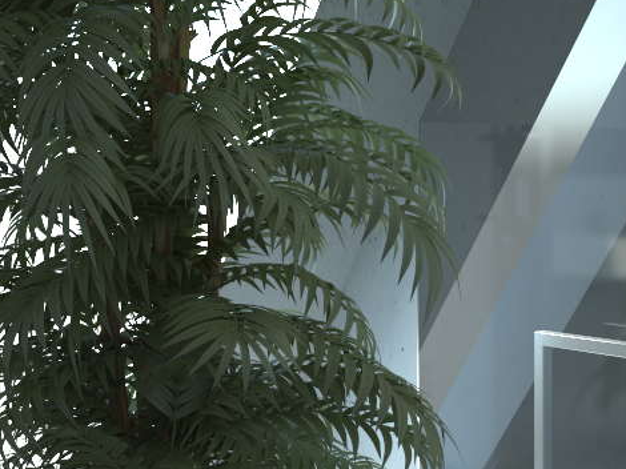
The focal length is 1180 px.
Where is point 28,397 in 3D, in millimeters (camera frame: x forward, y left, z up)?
(1669, 391, -226)

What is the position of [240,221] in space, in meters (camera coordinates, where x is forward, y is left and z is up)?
(1.66, 0.10, 0.02)

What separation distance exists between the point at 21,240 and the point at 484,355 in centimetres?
146

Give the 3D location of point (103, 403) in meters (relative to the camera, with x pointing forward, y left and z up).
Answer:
(1.86, 0.32, -0.26)

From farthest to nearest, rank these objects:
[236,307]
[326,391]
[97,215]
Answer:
1. [236,307]
2. [326,391]
3. [97,215]

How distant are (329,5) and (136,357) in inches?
52.0

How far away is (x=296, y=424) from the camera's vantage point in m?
1.64

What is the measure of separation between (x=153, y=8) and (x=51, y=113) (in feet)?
1.21

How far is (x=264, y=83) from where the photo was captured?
73.4 inches

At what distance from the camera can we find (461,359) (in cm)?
306

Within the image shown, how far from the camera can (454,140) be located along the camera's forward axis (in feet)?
10.0

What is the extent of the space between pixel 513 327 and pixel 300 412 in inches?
52.2

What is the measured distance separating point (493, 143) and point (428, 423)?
1482 millimetres

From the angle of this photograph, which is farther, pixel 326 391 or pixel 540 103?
pixel 540 103

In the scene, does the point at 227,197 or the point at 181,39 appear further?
the point at 181,39

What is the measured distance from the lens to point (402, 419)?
1.52m

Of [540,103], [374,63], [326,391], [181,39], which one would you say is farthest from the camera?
[374,63]

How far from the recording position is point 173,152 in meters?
1.43

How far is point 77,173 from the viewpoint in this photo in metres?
1.43

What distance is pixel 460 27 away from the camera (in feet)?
9.91

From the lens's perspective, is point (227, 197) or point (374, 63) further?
point (374, 63)

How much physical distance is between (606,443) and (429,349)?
0.65m

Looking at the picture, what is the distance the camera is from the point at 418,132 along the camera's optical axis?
3.18 meters
